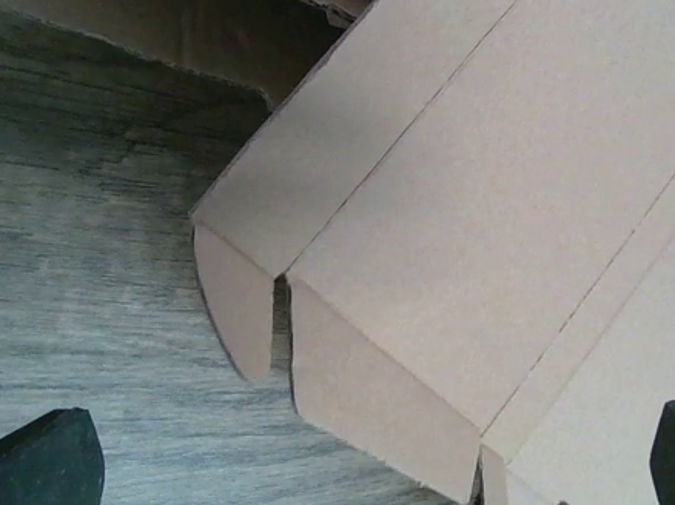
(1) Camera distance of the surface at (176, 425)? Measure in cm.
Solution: 16.7 cm
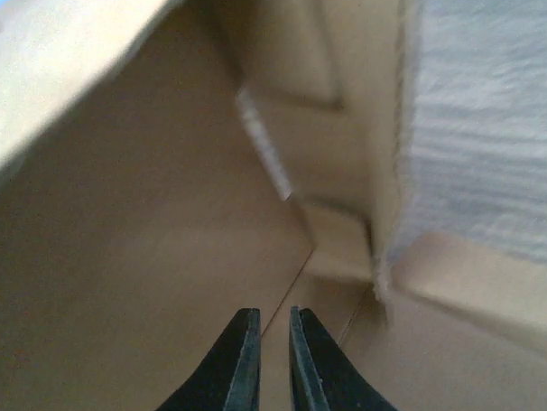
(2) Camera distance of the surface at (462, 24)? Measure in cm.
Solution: 22.1 cm
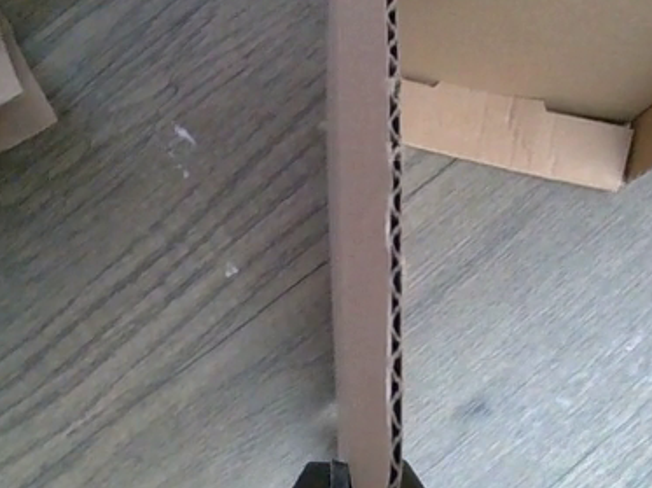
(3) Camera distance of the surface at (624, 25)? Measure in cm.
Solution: 21.6 cm
